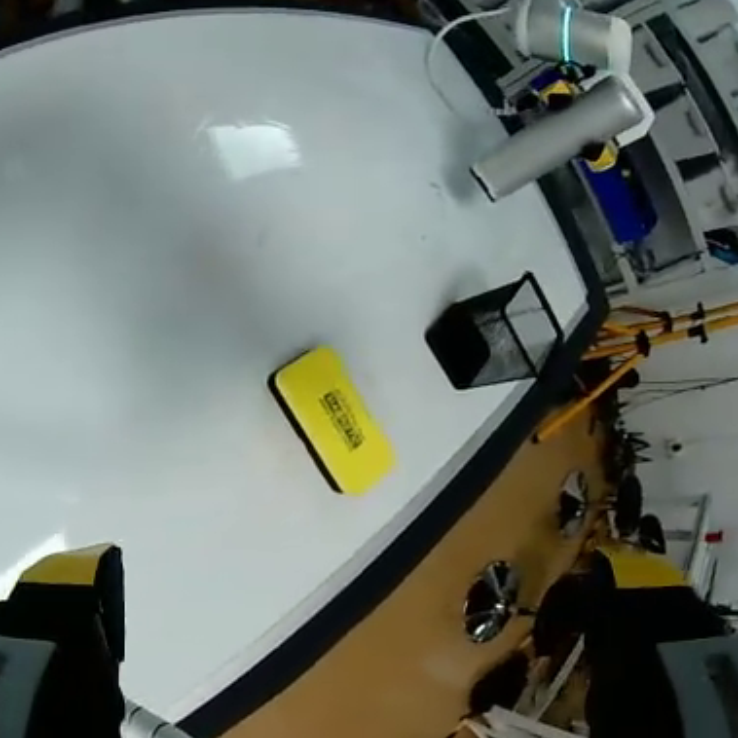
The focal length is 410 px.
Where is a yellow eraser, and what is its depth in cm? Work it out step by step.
Position in the image: (320, 402)
Edge pixels: (296, 359), (372, 483)
Apparent span = √((372 - 296)² + (483 - 359)²) = 145 px
Real span ≈ 11.0 cm
Distance from the camera = focal length · real span / apparent span = 410 · 11.0 / 145 = 31.1 cm
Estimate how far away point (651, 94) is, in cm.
108.8
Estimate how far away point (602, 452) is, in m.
2.255
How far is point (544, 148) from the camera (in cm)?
30.5
